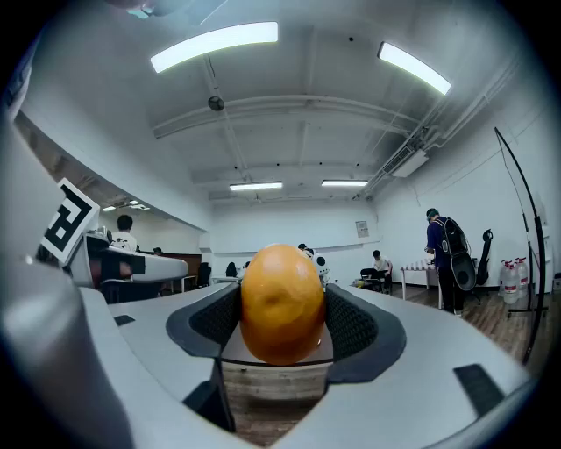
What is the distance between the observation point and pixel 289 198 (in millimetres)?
4718

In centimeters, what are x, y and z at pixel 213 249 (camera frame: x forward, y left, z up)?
(439.9, 240.1, -101.8)

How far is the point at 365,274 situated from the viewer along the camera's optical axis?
3.124 metres

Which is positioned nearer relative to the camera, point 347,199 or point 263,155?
point 263,155

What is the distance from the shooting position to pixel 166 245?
14.696 feet

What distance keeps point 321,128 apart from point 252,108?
142.9 centimetres

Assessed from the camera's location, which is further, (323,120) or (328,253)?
(328,253)

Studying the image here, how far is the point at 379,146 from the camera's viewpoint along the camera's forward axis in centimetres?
264.6

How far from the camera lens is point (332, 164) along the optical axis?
343.6 cm

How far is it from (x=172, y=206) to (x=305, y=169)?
142.65 inches

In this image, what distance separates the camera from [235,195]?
4.438m

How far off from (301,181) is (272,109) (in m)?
2.493

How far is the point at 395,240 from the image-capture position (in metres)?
3.534

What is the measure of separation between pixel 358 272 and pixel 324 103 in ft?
15.921

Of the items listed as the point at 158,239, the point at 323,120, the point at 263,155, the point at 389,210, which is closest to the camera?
the point at 323,120

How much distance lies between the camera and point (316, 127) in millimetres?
2377

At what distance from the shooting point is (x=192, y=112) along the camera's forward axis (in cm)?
172.7

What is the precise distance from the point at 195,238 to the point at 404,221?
7160 millimetres

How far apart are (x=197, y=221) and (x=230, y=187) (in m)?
1.691

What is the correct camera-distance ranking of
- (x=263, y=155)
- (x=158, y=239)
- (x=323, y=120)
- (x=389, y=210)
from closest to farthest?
(x=323, y=120) → (x=263, y=155) → (x=389, y=210) → (x=158, y=239)

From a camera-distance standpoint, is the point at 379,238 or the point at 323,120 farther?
the point at 379,238

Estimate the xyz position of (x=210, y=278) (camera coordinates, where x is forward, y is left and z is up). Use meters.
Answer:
(3.833, 2.267, -1.862)

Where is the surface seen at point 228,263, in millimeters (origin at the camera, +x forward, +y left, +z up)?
(4315, 1815, -1472)
